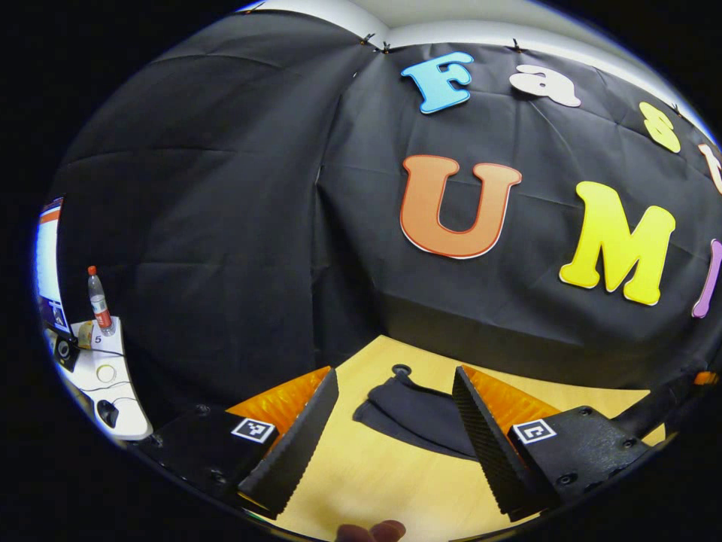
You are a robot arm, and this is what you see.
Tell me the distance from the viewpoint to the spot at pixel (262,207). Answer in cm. about 61.5 cm
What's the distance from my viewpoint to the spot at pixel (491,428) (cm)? about 6.5 cm
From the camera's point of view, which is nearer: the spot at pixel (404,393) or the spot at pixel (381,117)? the spot at pixel (404,393)
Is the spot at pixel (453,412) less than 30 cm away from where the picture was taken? no
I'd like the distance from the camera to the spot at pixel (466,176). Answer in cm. about 49.9 cm
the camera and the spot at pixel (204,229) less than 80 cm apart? yes
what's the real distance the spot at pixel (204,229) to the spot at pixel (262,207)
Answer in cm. about 18.0 cm
